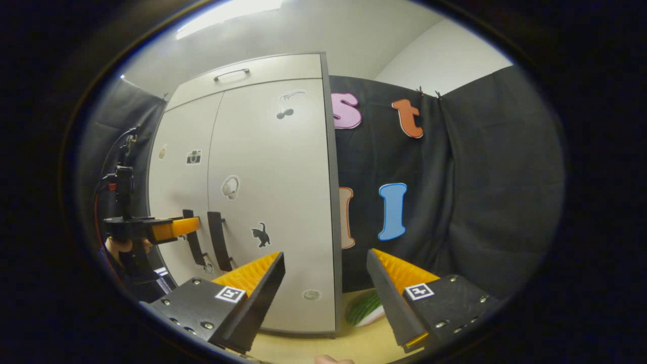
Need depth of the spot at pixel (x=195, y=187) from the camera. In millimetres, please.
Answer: about 269 millimetres
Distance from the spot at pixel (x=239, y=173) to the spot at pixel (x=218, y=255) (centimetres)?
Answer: about 19.3 centimetres
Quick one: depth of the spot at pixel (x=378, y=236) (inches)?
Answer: about 26.2 inches
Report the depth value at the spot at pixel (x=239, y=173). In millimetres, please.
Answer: about 279 millimetres
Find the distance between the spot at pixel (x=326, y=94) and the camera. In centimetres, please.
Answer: about 29.9 centimetres
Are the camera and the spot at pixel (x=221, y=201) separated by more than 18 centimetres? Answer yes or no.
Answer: yes
